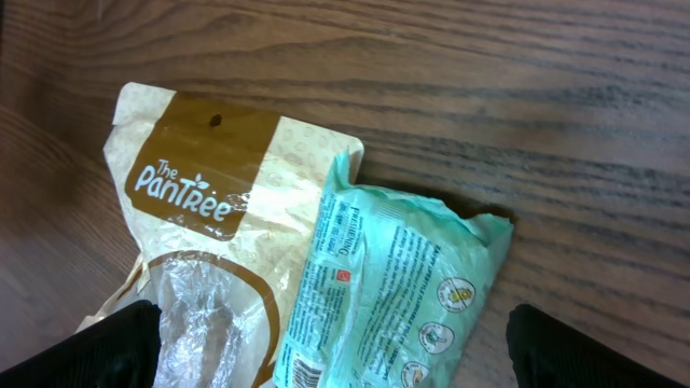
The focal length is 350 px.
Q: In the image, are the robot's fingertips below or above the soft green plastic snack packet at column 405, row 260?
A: Below
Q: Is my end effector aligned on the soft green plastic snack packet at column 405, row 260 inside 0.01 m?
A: Nope
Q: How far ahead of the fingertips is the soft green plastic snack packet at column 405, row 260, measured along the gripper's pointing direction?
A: 3.3 cm
